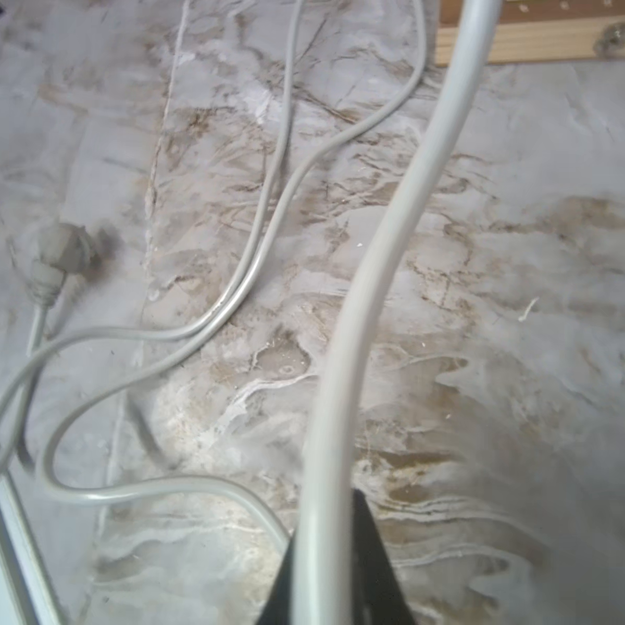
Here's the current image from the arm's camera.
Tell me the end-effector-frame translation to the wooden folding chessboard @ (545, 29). 0.143 metres to the right, 0.142 metres up, 0.234 metres forward.
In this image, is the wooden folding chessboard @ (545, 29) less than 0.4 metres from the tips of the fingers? Yes.
